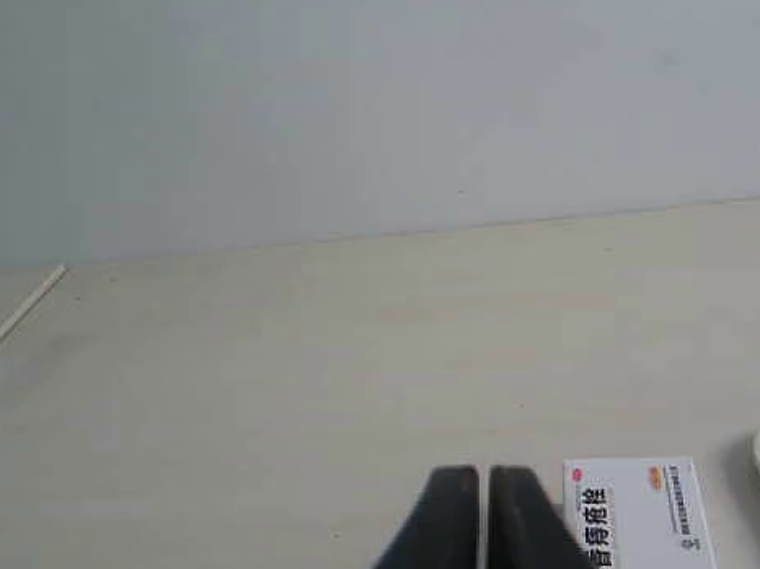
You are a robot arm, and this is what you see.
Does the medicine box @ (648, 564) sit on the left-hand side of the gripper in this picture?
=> no
